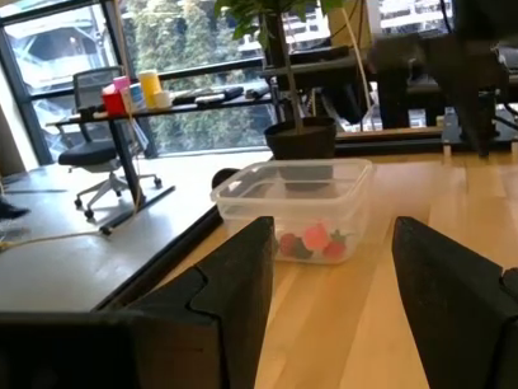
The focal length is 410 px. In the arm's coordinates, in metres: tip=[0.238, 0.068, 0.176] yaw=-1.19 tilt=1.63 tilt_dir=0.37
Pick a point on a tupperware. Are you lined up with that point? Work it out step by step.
Tupperware: pixel (293, 204)
Spot straight below the gripper: below the picture
Offset right in the picture: about -0.032 m
Offset up in the picture: about 0.293 m
Picture right, in the arm's axes = (cos(yaw), sin(yaw)) = (cos(-1.19), sin(-1.19)) = (0.372, -0.928)
Picture up, in the arm's axes = (-sin(yaw), cos(yaw)) = (0.928, 0.372)
Move = offset right * picture right + offset up * picture up = -0.032 * (0.372, -0.928) + 0.293 * (0.928, 0.372) = (0.260, 0.139) m
Goal = tip + move = (0.238, 0.068) + (0.260, 0.139) = (0.498, 0.207) m
Distance to move = sqrt(0.260^2 + 0.139^2) = 0.295 m
Lined up (within 0.02 m)? 0.295 >= 0.02, so no
